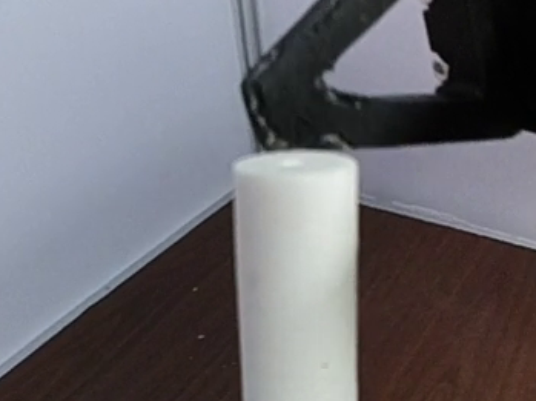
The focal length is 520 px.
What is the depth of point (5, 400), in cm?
48.5
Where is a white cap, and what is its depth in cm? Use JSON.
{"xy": [297, 203], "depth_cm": 5.4}
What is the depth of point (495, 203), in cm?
69.8
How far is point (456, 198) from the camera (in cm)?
72.9
